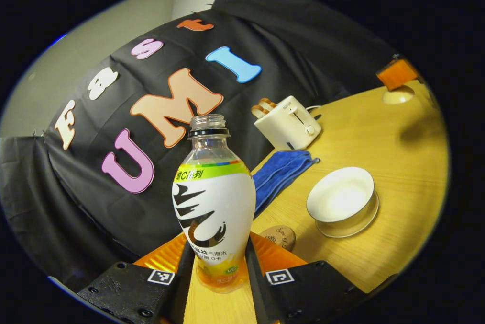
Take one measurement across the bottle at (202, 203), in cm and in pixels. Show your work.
Real size ≈ 5.3 cm
Edge pixels: (173, 203), (255, 203)
Apparent size = 255 - 173 = 82 px
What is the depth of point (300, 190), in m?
0.277
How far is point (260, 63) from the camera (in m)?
0.589
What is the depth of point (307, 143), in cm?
37.8
